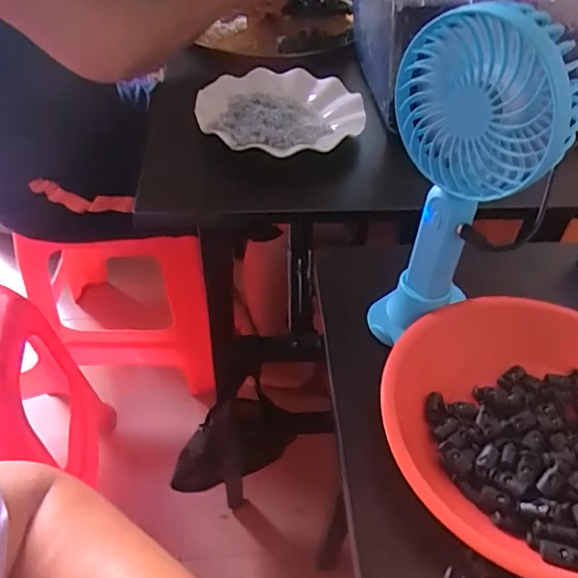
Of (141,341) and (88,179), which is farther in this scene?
(141,341)

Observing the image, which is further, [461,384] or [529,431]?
[461,384]

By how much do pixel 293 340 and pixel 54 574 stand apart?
463 millimetres

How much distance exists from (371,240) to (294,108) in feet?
0.59

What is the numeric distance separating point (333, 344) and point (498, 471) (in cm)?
42.9

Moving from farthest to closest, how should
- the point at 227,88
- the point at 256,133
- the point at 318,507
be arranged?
the point at 318,507 > the point at 227,88 > the point at 256,133

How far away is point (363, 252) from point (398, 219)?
5.9 cm

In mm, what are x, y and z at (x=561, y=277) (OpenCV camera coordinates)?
(243, -10, 484)

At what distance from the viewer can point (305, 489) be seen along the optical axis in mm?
1087

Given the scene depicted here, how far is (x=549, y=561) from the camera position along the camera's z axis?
0.27 meters

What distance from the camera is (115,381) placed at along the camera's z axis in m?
1.20

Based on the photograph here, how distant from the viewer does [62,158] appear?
0.78 m

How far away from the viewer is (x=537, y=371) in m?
0.38

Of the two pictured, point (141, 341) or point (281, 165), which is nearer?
point (281, 165)

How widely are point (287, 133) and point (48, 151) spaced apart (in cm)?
39.8

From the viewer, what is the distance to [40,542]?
0.27 m

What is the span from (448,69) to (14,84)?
1.960 feet

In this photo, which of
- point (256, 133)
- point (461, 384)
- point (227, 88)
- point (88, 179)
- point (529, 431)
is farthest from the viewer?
point (88, 179)

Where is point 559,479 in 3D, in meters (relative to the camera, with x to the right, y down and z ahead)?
(0.150, 0.106, 0.301)

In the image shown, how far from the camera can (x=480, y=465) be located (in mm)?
319

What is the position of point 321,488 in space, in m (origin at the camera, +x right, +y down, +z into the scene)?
(0.064, 0.395, 1.073)

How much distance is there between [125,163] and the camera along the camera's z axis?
793 mm

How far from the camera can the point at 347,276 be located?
65.5cm
